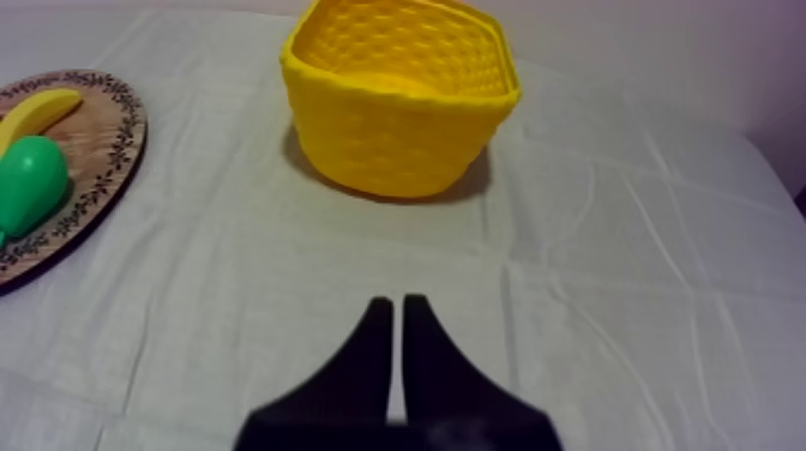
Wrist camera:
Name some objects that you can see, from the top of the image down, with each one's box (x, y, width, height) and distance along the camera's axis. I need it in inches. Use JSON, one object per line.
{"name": "yellow basket", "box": [281, 0, 240, 198], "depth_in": 11.5}
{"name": "round wooden plate", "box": [0, 70, 146, 224], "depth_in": 13.6}
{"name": "yellow toy banana", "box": [0, 89, 82, 68], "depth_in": 13.0}
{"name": "green toy pear", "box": [0, 136, 68, 110], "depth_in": 10.1}

